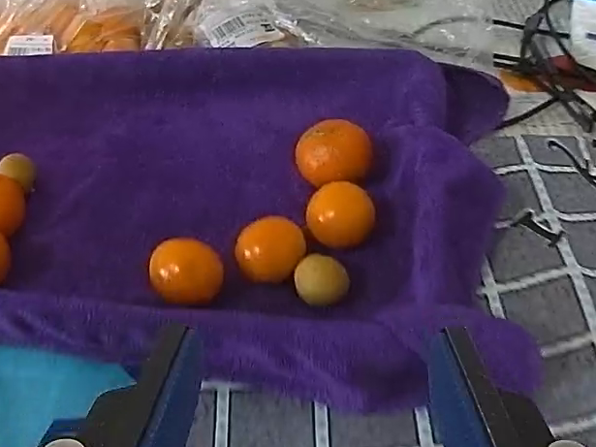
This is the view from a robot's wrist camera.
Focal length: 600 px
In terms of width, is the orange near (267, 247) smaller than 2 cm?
no

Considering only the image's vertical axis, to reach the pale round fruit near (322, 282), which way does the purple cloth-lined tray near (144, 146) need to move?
down

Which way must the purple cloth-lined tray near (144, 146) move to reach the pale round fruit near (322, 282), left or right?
right

